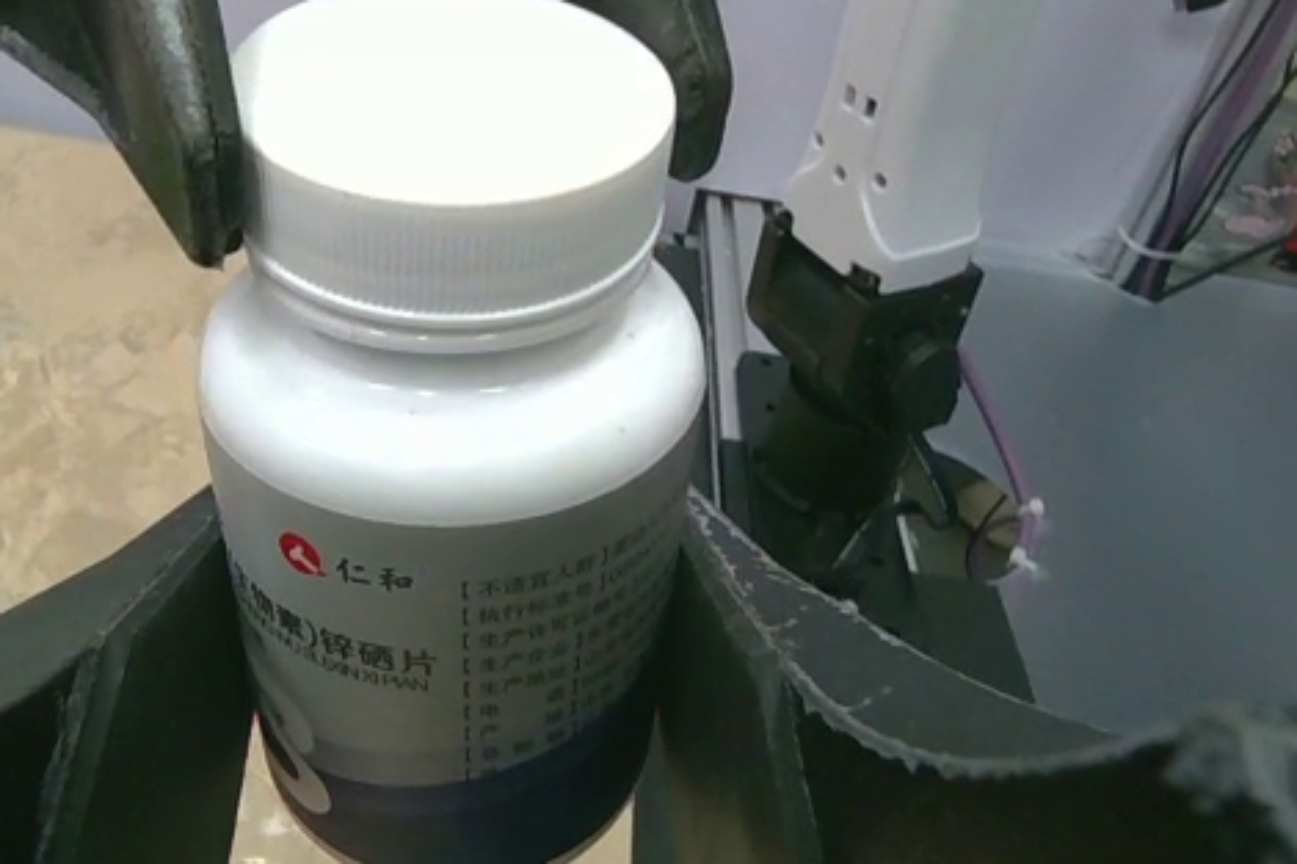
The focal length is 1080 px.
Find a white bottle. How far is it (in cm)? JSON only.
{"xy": [451, 487], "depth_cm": 8.7}
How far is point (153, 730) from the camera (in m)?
0.099
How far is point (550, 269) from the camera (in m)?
0.082
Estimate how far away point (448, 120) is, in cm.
8.5
